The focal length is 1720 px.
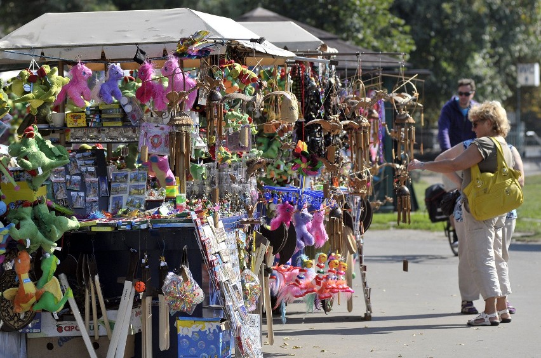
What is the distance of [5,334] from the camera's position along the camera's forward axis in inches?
442

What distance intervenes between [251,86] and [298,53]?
1.29 m

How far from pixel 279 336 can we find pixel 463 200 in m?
2.00

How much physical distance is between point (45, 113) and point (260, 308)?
88.8 inches

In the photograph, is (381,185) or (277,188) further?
(381,185)

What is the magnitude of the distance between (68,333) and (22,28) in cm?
292

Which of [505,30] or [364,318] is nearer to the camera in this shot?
[364,318]

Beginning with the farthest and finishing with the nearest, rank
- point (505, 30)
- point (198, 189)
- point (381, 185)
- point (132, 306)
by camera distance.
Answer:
point (505, 30) → point (381, 185) → point (198, 189) → point (132, 306)

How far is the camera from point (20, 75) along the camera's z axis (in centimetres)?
1171

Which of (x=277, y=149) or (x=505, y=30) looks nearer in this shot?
(x=277, y=149)

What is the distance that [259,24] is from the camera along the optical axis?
1839cm

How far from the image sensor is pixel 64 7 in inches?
1650

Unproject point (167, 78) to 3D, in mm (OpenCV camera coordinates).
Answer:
(-742, -728, 12453)

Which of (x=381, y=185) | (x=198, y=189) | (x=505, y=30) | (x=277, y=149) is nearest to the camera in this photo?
(x=198, y=189)

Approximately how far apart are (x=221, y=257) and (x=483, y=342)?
3135 mm

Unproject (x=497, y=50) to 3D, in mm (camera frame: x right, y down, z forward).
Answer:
(6630, -3755, 50250)

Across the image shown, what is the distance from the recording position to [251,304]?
464 inches

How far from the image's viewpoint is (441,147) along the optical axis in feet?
60.8

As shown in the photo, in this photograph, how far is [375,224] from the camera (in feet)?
101

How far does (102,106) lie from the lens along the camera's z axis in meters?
12.6

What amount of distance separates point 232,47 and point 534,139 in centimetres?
6310

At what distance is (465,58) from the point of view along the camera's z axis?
46437 mm

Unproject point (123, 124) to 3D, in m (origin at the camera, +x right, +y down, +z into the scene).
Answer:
(-1.08, -0.40, 12.67)
